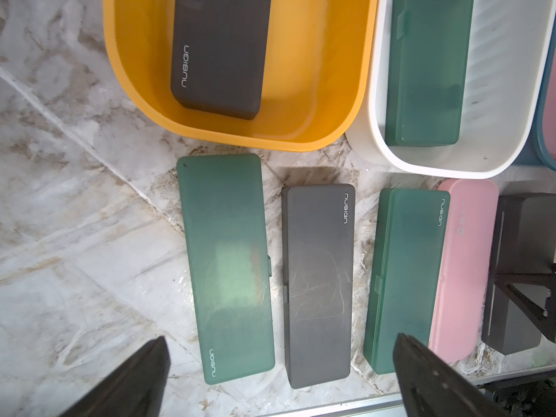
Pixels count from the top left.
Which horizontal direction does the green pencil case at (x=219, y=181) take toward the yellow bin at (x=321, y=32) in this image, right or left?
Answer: right
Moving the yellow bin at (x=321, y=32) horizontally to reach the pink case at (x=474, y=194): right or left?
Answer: right
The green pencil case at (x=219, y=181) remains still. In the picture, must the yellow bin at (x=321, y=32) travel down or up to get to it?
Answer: down
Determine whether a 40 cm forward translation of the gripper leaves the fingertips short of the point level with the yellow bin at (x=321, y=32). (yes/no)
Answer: no
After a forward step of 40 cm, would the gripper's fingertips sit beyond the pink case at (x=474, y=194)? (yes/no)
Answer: yes
